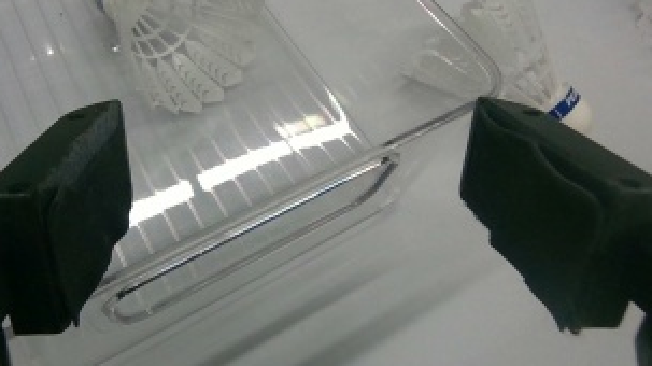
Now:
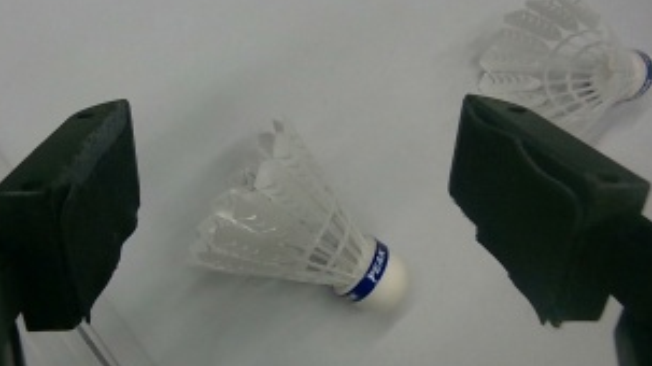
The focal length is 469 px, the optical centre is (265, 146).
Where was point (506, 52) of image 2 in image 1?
out of view
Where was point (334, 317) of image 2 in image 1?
hidden
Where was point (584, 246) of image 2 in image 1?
on the gripper
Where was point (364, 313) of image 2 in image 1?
hidden
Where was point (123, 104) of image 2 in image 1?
on the gripper
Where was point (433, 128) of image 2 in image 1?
[596, 47]
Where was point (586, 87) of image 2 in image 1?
out of view
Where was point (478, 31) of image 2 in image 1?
out of view
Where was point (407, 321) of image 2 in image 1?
hidden
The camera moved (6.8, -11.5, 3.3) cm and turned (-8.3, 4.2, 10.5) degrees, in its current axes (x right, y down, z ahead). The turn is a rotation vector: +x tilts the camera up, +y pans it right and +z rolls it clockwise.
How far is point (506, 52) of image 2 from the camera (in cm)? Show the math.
Same point in image 1: out of view, so can't triangulate
Depth ≈ 23.1 cm
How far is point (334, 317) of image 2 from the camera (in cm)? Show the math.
Same point in image 1: hidden, so can't triangulate
Depth ≈ 18.7 cm
